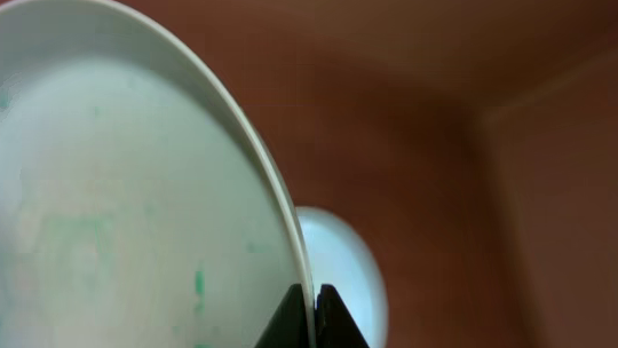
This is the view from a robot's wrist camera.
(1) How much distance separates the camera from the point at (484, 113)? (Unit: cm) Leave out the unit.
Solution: 74.8
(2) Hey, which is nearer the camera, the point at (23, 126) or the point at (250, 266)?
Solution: point at (250, 266)
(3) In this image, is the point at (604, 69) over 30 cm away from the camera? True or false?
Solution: True.
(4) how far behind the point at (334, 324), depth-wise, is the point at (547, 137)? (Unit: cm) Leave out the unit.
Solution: 58.9
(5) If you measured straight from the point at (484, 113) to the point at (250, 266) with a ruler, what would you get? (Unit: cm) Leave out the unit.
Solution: 75.3
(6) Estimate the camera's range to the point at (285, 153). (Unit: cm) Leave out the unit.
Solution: 44.7
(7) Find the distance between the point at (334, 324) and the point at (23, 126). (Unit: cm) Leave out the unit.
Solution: 14.8
